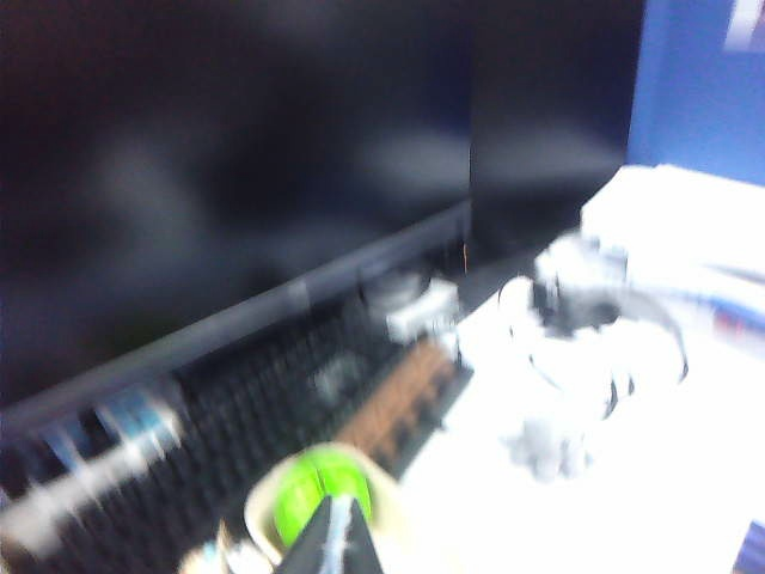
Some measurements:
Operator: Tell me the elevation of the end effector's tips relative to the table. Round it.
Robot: 14 inches
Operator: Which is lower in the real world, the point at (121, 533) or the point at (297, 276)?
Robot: the point at (121, 533)
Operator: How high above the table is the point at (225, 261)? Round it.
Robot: 8 inches
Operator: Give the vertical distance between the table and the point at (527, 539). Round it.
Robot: 0 inches
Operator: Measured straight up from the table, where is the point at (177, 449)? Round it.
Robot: 2 inches
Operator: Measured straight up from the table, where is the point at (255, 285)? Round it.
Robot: 6 inches
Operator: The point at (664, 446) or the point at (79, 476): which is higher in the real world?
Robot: the point at (79, 476)
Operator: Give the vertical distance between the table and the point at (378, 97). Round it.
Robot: 12 inches
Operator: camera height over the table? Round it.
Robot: 17 inches
